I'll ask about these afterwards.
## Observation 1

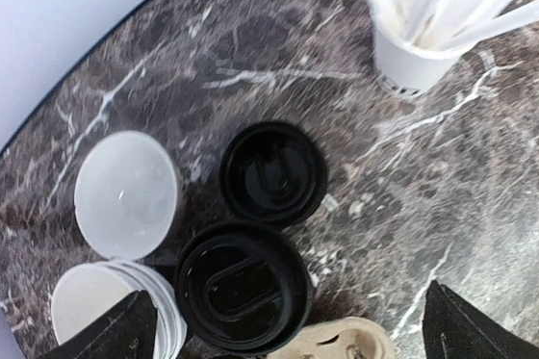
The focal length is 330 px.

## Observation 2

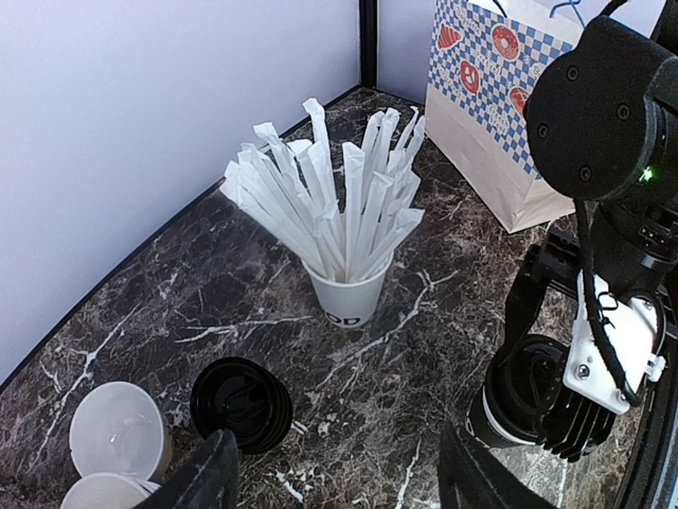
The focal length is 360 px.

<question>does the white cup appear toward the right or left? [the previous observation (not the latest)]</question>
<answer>left</answer>
